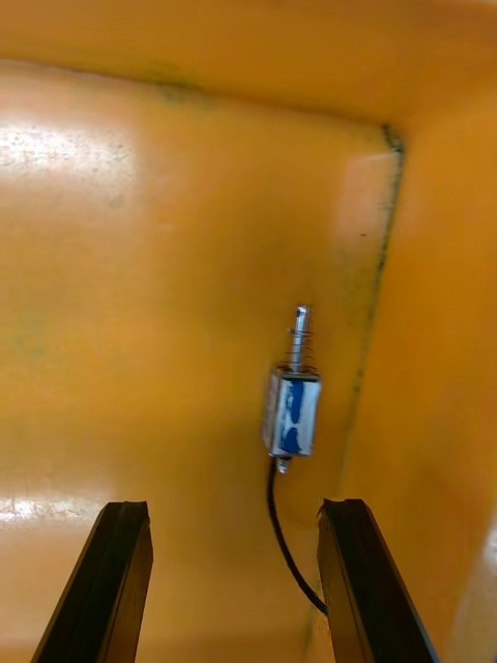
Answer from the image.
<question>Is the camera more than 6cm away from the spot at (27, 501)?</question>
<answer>yes</answer>
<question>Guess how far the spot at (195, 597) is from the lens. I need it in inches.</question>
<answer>6.7in</answer>
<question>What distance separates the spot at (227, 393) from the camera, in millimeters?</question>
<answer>151mm</answer>
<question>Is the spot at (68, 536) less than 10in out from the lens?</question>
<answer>yes</answer>
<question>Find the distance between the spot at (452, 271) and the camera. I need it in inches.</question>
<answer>4.6in</answer>
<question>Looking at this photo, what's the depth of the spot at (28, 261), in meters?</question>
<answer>0.130m</answer>
